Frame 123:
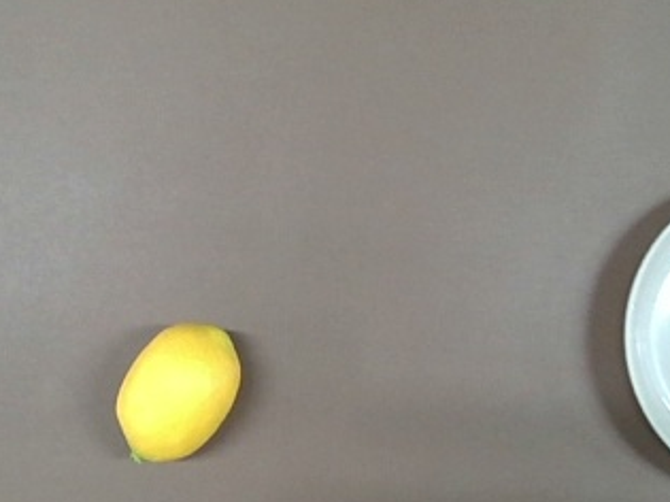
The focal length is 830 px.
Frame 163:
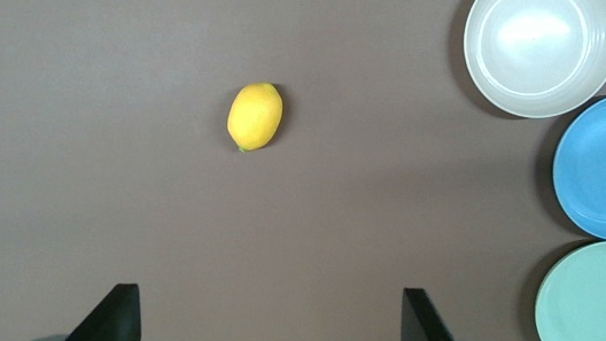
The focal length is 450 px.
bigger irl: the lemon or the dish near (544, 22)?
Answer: the dish
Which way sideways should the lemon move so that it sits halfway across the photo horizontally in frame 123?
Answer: right
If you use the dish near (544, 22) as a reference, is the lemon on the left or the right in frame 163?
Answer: left
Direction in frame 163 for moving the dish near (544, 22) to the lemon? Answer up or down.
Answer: down
